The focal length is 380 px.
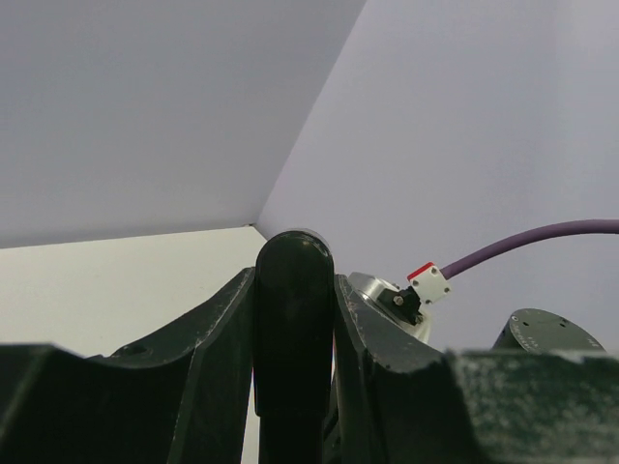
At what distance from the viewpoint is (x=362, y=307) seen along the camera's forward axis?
104 mm

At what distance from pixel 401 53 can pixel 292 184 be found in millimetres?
389

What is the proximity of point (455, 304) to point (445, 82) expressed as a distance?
43.7 centimetres

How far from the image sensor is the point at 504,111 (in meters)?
0.676

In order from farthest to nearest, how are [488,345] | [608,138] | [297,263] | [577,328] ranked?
1. [488,345]
2. [608,138]
3. [577,328]
4. [297,263]

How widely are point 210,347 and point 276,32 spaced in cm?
72.8

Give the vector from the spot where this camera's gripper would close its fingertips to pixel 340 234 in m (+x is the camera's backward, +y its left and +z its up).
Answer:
(-0.752, -0.084, 0.022)

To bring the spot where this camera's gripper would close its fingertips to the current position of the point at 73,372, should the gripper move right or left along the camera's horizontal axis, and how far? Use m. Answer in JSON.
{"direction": "left", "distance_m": 0.020}

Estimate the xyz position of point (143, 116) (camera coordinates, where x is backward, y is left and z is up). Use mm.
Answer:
(-620, 269, 197)

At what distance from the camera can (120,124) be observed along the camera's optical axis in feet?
1.973

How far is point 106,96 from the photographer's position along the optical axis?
21.96 inches

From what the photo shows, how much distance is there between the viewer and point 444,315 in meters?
0.773

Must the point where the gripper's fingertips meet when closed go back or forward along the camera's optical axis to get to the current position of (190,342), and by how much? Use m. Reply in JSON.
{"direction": "back", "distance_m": 0.071}

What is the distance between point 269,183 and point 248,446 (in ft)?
2.079

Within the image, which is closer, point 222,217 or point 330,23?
point 330,23

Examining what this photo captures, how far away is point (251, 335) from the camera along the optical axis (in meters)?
0.134

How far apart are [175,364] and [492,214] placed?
74.2 centimetres

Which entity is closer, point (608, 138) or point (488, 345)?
point (608, 138)

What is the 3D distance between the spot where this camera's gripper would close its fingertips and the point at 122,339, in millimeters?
505

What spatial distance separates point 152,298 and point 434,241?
0.547 m

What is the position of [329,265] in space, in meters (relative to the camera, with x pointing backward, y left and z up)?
(-0.130, -0.007, -0.010)

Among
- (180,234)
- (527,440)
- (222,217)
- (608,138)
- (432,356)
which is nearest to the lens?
(527,440)

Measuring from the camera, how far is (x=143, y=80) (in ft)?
1.906

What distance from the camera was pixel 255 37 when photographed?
0.666 metres

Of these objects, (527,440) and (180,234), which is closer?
(527,440)

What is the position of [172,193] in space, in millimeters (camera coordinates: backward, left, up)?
(-777, 276, 87)

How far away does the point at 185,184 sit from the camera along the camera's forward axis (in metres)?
0.784
